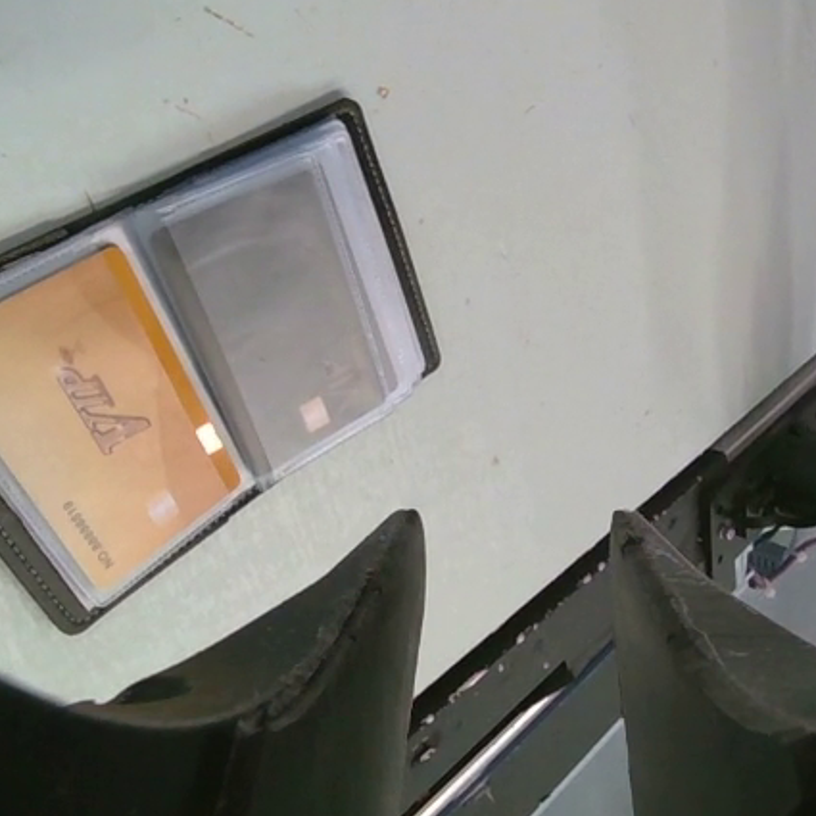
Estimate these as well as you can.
Prompt: Is the width of the tan card greater than 1 inch? Format: JSON
Response: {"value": true}

Prompt: To be centred horizontally in the shot, must the tan card move to the right or to the left? Format: JSON
Response: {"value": "right"}

